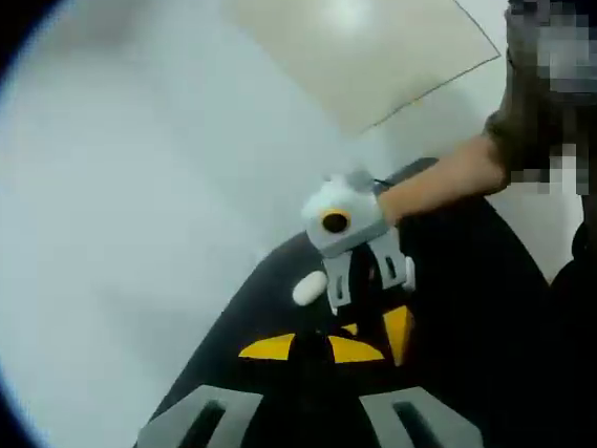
Query: From where this photo was taken, how far away is the spot at pixel (214, 265)? [cm]
Result: around 68.7 cm
Query: Does the spot at pixel (311, 322) or the spot at pixel (276, 136) sit farther from the camera?
Result: the spot at pixel (276, 136)
Query: From the camera, how far is the spot at pixel (316, 109)? [cm]
Result: around 57.8 cm
Query: When you look at this picture and think about how far things are from the camera, which would you say is nearer, the spot at pixel (246, 126) or the spot at pixel (391, 217)?
Result: the spot at pixel (391, 217)
Query: What's the distance from my viewpoint to the spot at pixel (300, 302)? [cm]
Result: around 31.8 cm
Query: Estimate the true distance between the spot at pixel (316, 109) and the spot at pixel (246, 126). [cm]
Result: around 23.6 cm
Query: What is the Euclidean distance between the spot at pixel (300, 302) and the spot at pixel (214, 265)? [cm]
Result: around 46.3 cm
